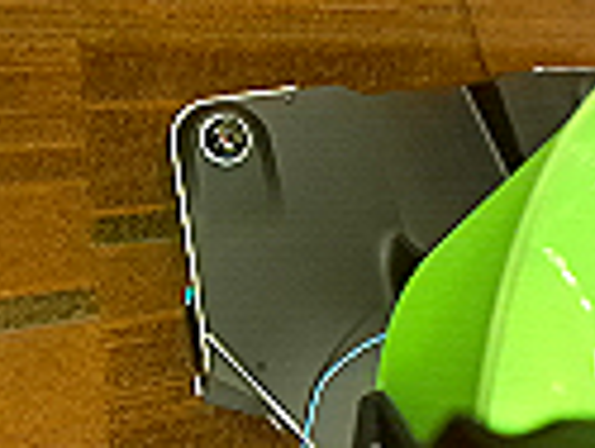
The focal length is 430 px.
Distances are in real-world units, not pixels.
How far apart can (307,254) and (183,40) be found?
0.53m

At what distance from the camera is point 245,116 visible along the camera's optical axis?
0.47 metres

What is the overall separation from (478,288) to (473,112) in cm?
54.3

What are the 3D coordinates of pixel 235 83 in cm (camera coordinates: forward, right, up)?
(78.7, -11.1, 25.4)

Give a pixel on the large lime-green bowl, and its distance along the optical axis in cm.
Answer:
[587,250], 16.0 cm

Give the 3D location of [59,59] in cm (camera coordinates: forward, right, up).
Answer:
(73.2, -39.1, 27.1)

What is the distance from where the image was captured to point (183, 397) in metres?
0.68

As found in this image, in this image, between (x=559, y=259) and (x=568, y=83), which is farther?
(x=568, y=83)

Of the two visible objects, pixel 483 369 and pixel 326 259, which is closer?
pixel 483 369

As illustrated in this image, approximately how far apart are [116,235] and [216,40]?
391 mm

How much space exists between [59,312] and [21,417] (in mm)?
152

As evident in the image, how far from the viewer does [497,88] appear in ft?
1.83

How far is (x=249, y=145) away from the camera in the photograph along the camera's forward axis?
0.47 meters

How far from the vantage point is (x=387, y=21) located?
2.883ft

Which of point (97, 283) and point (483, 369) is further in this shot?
point (97, 283)

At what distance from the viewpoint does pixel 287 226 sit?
451 millimetres

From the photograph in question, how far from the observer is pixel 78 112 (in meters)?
0.72

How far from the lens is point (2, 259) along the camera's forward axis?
66.9 cm
